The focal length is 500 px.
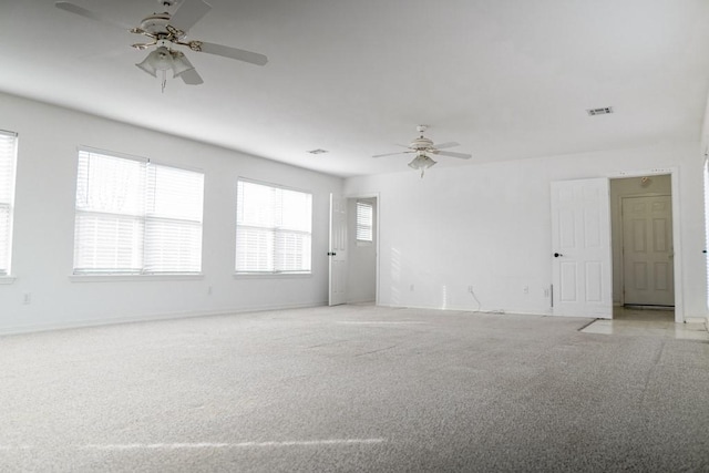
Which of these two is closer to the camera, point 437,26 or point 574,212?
point 437,26

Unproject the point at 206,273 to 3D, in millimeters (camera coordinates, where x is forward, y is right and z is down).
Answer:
(7457, -2196, 543)

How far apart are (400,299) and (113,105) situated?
19.0 feet

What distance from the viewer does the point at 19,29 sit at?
3.83 m

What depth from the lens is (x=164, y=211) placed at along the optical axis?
6.93m

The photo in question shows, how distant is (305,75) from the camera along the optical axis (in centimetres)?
474

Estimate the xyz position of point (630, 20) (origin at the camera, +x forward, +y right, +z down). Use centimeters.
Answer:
(357, 196, -154)

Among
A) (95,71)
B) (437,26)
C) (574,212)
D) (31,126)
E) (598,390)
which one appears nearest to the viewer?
(598,390)

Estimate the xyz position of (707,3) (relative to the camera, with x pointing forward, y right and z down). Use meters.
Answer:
(3.30, 2.32, -1.53)

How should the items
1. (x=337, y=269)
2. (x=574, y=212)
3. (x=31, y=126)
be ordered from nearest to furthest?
1. (x=31, y=126)
2. (x=574, y=212)
3. (x=337, y=269)

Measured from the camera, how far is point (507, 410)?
2.61 metres

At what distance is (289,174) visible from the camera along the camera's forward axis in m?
9.00

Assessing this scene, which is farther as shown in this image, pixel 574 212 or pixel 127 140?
pixel 574 212

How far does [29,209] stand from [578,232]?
7.36 metres

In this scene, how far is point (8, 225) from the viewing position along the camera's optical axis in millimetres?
5426

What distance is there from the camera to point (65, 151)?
5.88 metres

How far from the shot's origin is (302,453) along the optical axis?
6.61 ft

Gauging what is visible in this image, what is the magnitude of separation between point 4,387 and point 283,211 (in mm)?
6046

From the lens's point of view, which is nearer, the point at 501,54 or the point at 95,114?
the point at 501,54

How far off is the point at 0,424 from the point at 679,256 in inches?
304

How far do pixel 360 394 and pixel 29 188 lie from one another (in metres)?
4.72

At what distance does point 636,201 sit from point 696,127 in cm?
363

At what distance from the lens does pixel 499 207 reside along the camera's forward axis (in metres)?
8.46
